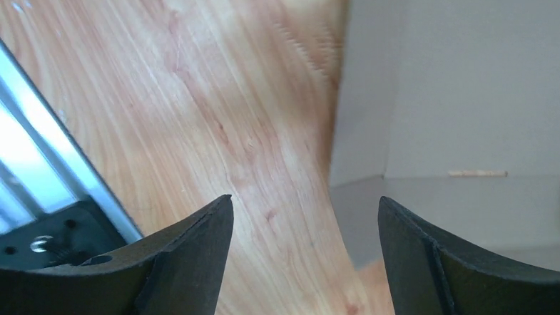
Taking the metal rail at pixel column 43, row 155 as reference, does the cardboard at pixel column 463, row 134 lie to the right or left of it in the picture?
right
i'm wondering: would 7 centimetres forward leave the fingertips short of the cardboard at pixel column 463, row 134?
yes
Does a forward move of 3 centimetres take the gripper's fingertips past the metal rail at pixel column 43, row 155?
no
